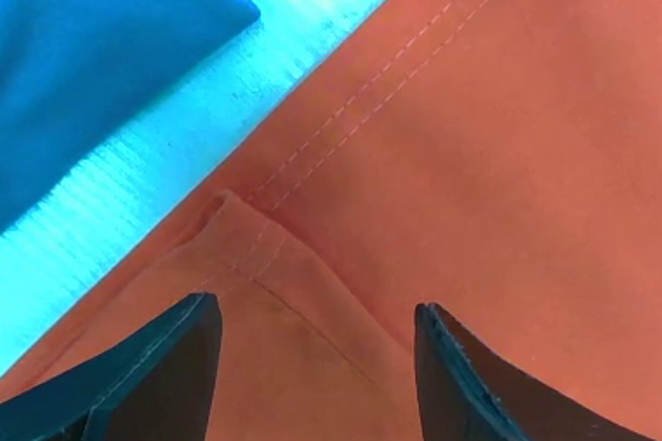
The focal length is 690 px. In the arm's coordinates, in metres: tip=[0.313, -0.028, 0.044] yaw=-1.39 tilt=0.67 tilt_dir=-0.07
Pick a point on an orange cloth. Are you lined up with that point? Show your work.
Orange cloth: at (605, 136)
Where the gripper would land, going straight down: (301, 286)
Error right in the image: about 0.083 m
Error up in the image: about 0.036 m
Image right, in the arm's axes = (cos(yaw), sin(yaw)) = (cos(-1.39), sin(-1.39)) = (0.180, -0.984)
Image up, in the arm's axes = (-sin(yaw), cos(yaw)) = (0.984, 0.180)
Move = error right * image right + error up * image up = 0.083 * (0.180, -0.984) + 0.036 * (0.984, 0.180) = (0.050, -0.075) m
New position = tip + move = (0.313, -0.028) + (0.050, -0.075) = (0.363, -0.103) m
Length of the move = sqrt(0.050^2 + (-0.075)^2) = 0.090 m
Lined up (within 0.02 m)? 0.090 >= 0.02, so no
